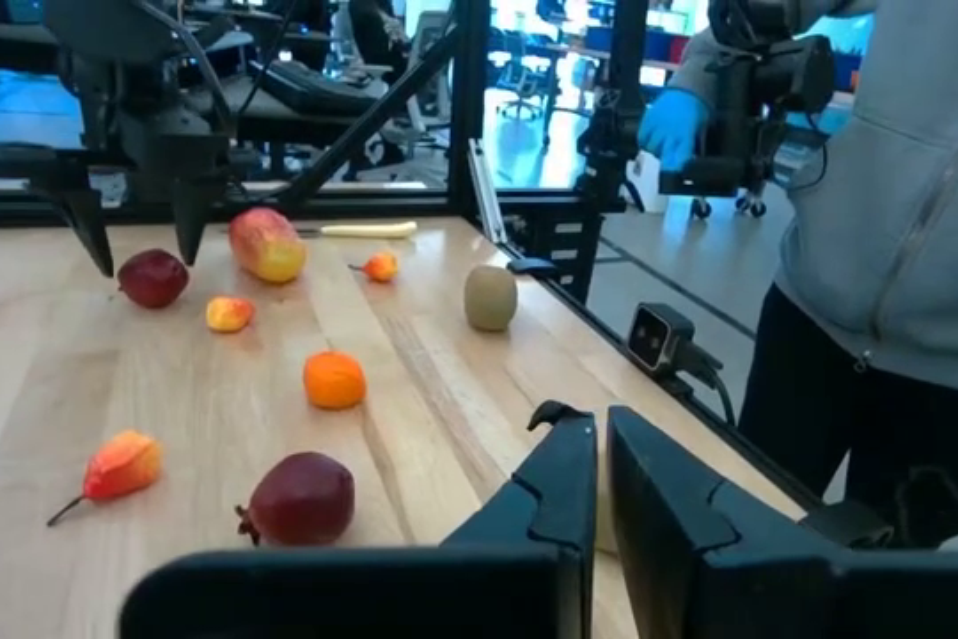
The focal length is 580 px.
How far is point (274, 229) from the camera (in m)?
0.54
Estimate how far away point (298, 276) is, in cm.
56.3
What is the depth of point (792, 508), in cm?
35.7
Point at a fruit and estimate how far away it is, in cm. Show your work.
Location: (297, 513)
Endpoints: (251, 498), (353, 498)
Span in the image = 353 - 251 = 102 px
Actual span ≈ 4.6 cm
Distance = focal length × actual span / span in the image = 580 × 4.6 / 102 = 26.2 cm
